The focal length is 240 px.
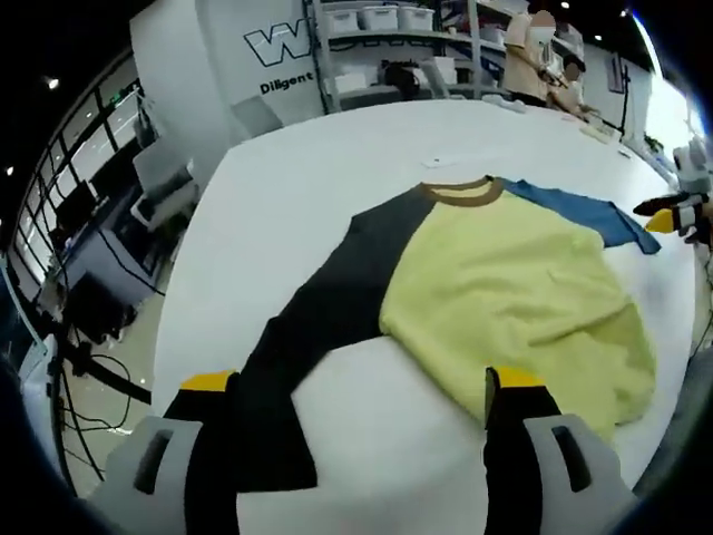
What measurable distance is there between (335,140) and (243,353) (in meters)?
0.512

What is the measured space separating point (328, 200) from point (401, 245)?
149 mm

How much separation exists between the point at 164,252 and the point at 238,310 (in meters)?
1.938

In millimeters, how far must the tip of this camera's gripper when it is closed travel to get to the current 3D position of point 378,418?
65

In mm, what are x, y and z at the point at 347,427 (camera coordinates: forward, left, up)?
(144, 11, -117)

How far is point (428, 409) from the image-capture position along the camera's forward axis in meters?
0.145

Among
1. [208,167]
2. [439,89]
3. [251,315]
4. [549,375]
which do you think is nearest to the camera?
[549,375]

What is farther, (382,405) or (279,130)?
(279,130)

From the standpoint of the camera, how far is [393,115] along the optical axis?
2.122 ft

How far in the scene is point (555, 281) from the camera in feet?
0.620

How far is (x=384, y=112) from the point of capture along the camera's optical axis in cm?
68.7

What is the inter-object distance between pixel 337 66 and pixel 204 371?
90.75 inches

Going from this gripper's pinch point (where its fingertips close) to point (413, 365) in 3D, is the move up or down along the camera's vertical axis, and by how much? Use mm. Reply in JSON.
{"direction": "down", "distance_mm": 26}

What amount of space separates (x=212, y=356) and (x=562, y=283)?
0.374 metres

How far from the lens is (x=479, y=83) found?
163.2 centimetres

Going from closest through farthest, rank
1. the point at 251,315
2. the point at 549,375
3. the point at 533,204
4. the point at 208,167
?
the point at 549,375, the point at 251,315, the point at 533,204, the point at 208,167

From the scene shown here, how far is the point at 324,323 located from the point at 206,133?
2.256 metres

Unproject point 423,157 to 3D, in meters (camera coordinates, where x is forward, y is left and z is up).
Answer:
(0.398, -0.117, 0.204)

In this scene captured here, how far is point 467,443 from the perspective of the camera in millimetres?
121

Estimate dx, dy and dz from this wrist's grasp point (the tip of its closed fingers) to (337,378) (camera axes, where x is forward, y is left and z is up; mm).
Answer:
(47, 17, -37)

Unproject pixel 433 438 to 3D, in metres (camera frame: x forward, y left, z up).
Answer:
(0.129, -0.051, -0.121)

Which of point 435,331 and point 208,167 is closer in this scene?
point 435,331

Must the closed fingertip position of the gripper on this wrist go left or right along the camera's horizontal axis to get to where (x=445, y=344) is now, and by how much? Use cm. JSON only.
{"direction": "right", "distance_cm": 6.9}

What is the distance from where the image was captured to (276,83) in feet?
5.514

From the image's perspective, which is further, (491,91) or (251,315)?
(491,91)

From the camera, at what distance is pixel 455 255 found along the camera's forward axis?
22.8 cm

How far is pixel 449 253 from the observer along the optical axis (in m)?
0.232
